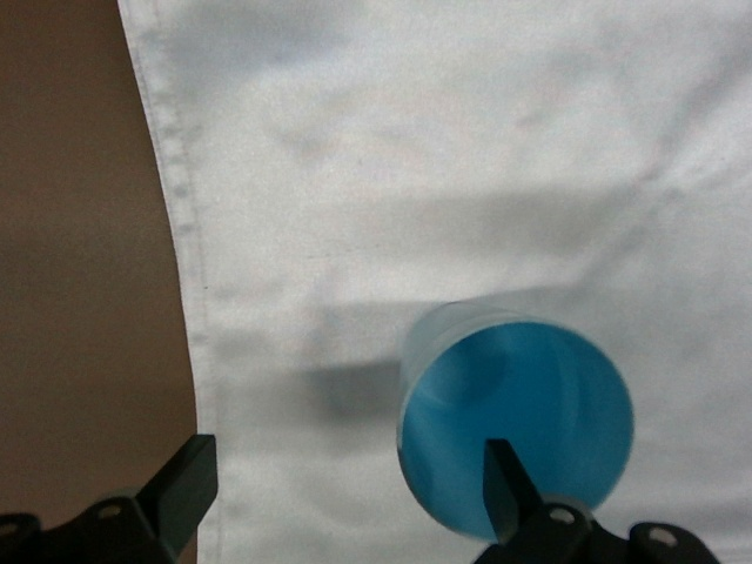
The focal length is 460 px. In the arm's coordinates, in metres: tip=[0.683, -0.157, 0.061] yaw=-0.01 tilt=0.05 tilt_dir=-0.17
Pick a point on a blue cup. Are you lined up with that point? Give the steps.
Blue cup: at (516, 429)
Going straight down, the gripper lands at: (352, 403)
Error right in the image ≈ 0.073 m
Error up in the image ≈ -0.005 m
Image right, in the arm's axes = (cos(yaw), sin(yaw)) = (cos(-0.01), sin(-0.01)) = (1.000, -0.010)
Image up, in the arm's axes = (-sin(yaw), cos(yaw)) = (0.010, 1.000)
Move = error right · image right + error up · image up = 0.073 · (1.000, -0.010) + (-0.005) · (0.010, 1.000) = (0.073, -0.006) m
Goal = tip + move = (0.683, -0.157) + (0.073, -0.006) = (0.756, -0.163) m
Distance to move = √(0.073² + (-0.006)²) = 0.073 m
Lined up (within 0.02 m)? 0.073 ≥ 0.02, so no
